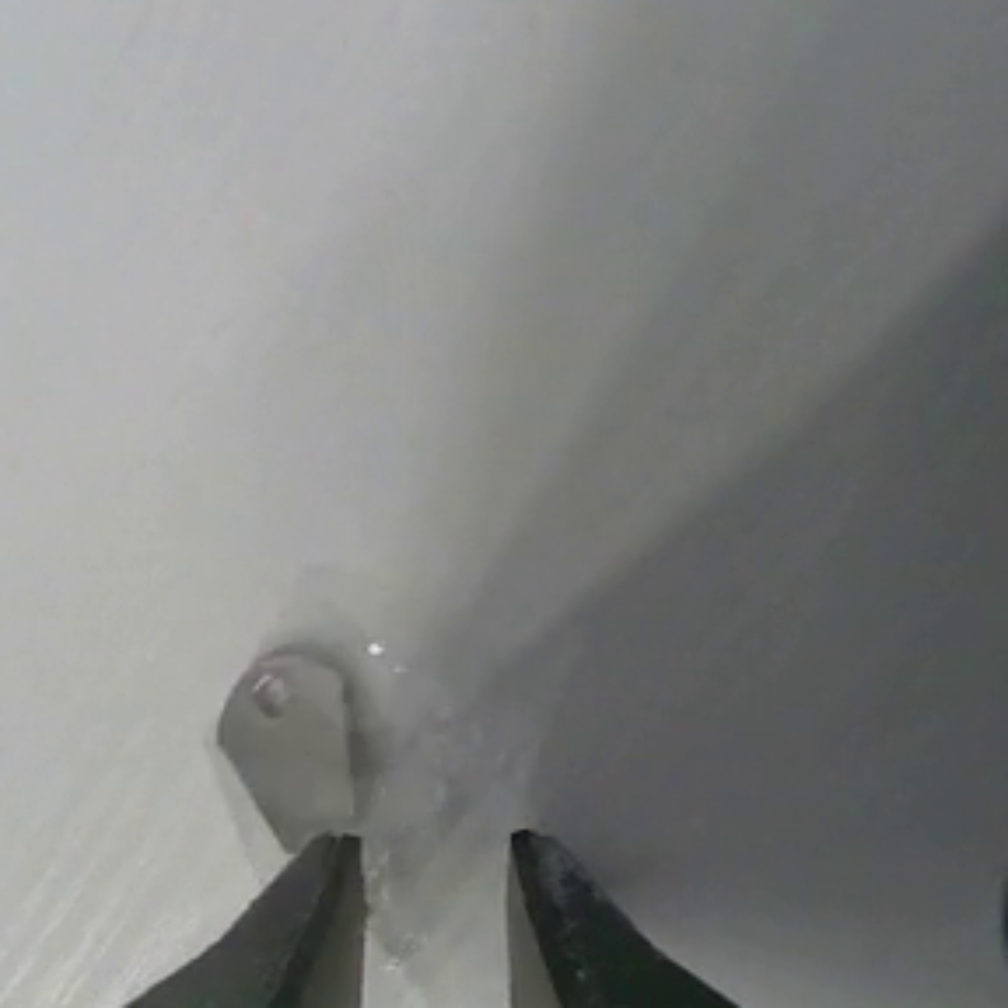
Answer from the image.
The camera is 0.131 m above the table.
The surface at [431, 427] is 0.000 m above the table.
